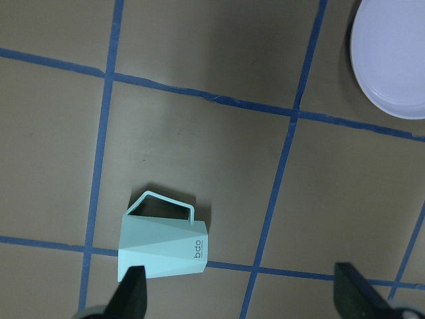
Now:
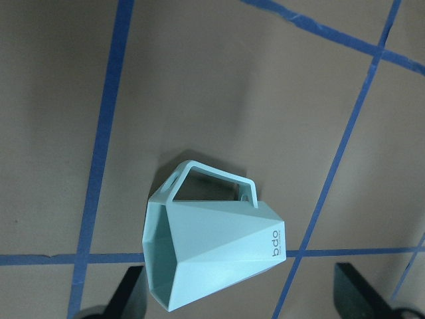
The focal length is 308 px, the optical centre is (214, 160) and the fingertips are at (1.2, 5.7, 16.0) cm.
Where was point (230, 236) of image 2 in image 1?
[159, 239]
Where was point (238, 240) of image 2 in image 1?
[165, 243]
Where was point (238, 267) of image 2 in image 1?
[165, 260]
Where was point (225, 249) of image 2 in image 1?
[154, 246]
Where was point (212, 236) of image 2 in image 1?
[147, 237]
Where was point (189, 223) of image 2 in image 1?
[134, 228]
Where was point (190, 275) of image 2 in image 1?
[128, 259]
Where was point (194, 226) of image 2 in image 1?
[137, 230]
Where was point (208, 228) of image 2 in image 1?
[146, 232]
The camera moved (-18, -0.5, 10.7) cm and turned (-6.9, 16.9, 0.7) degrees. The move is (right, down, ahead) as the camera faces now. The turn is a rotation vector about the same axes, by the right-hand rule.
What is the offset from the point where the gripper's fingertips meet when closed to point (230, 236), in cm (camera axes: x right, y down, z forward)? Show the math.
In image 1: (159, 239)
Lens distortion: small
Without the rotation = (159, 239) rotated by (6.9, -16.9, -0.7) degrees = (60, 208)
Disparity in x = 60 − 230 = -170 px
Pixels from centre = 60 − 214 = -154 px
Depth = (focal length × move right − pixels from centre × move ahead) / disparity = (308 × (-18) − (-154) × 10.7) / (-170) = (-5544 − (-1647.8)) / (-170) = -3896.2 / (-170) = 22.9 cm
Right of the camera = (x − centre x) × depth / focal length = (230 − 214) × 22.9 / 308 = 1.2 cm
Down from the camera = (y − centre y) × depth / focal length = (236 − 160) × 22.9 / 308 = 5.7 cm
From the fingertips = (right, down, depth) − fingertips = (1.2, 5.7, 22.9) − (1.2, 5.7, 16.0) = (0.0, 0.0, 6.9) cm
Between the fingers? no
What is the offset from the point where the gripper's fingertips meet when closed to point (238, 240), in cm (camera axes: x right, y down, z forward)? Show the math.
In image 1: (165, 243)
Lens distortion: small
Without the rotation = (165, 243) rotated by (6.9, -16.9, -0.7) degrees = (68, 211)
Disparity in x = 68 − 238 = -170 px
Pixels from centre = 68 − 214 = -146 px
Depth = (focal length × move right − pixels from centre × move ahead) / disparity = (308 × (-18) − (-146) × 10.7) / (-170) = (-5544 − (-1562.2)) / (-170) = -3981.8 / (-170) = 23.4 cm
Right of the camera = (x − centre x) × depth / focal length = (238 − 214) × 23.4 / 308 = 1.8 cm
Down from the camera = (y − centre y) × depth / focal length = (240 − 160) × 23.4 / 308 = 6.1 cm
From the fingertips = (right, down, depth) − fingertips = (1.8, 6.1, 23.4) − (1.2, 5.7, 16.0) = (0.6, 0.4, 7.4) cm
Between the fingers? no
